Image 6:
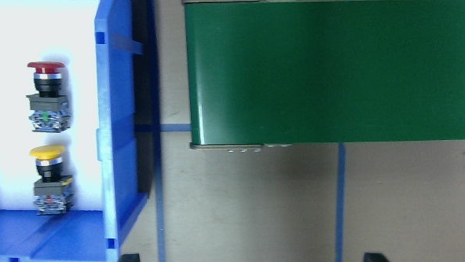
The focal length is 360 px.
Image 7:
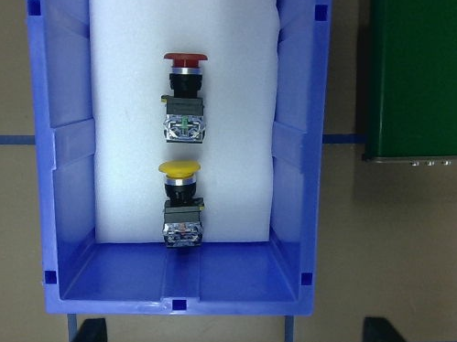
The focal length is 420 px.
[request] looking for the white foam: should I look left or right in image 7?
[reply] left
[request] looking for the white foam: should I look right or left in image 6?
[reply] left
